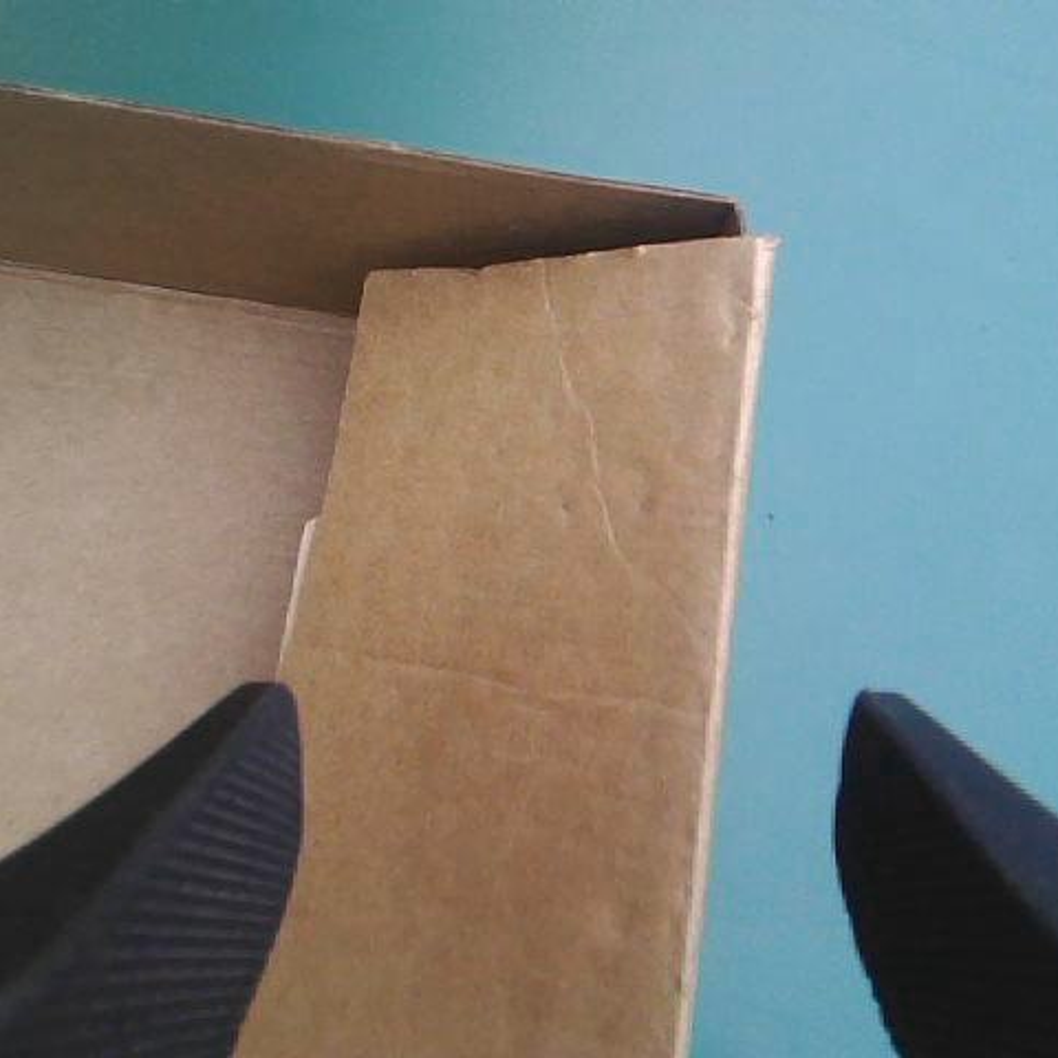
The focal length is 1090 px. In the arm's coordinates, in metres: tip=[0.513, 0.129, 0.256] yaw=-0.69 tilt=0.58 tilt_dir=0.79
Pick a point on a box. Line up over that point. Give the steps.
Box: at (117, 303)
Going straight down, the gripper lands at: (539, 747)
Offset right in the image ≈ -0.112 m
Offset up in the image ≈ 0.112 m
Image right, in the arm's axes = (cos(yaw), sin(yaw)) = (cos(-0.69), sin(-0.69)) = (0.771, -0.637)
Image up, in the arm's axes = (-sin(yaw), cos(yaw)) = (0.637, 0.771)
Move = offset right × image right + offset up × image up = -0.112 × (0.771, -0.637) + 0.112 × (0.637, 0.771) = (-0.015, 0.158) m
Target = tip + move = (0.513, 0.129) + (-0.015, 0.158) = (0.498, 0.287) m
Length of the move = √((-0.015)² + 0.158²) = 0.159 m
Lined up before the move (within 0.02 m)? 0.159 ≥ 0.02, so no
